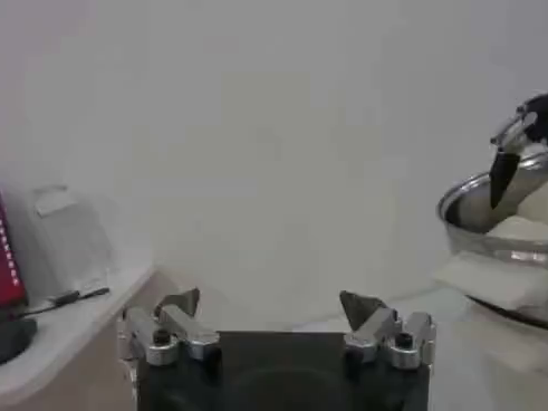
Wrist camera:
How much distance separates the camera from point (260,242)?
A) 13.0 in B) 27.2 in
B
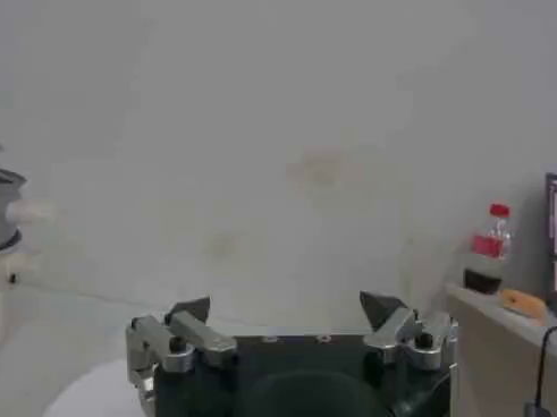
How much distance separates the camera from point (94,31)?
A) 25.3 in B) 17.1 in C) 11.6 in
A
